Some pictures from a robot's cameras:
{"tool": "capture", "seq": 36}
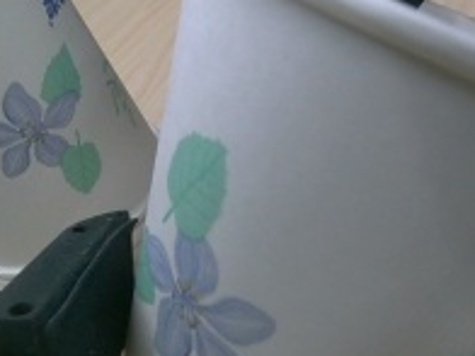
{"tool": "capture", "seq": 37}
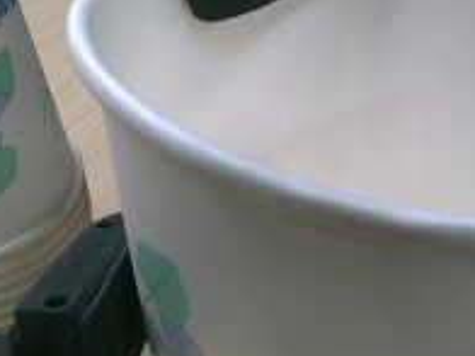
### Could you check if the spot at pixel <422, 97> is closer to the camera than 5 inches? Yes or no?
Yes.

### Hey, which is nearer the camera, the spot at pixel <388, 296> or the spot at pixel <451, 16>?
That would be the spot at pixel <388, 296>.

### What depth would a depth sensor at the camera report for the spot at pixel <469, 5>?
Somewhere near 3.3 inches.

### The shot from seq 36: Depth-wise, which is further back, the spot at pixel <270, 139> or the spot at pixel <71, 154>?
the spot at pixel <71, 154>

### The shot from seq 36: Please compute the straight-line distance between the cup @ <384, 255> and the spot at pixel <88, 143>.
I'd say 4.2 inches.

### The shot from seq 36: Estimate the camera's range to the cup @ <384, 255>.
1.9 inches from the camera.

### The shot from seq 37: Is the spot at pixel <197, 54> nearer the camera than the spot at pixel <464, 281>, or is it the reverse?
The spot at pixel <464, 281>, I think.

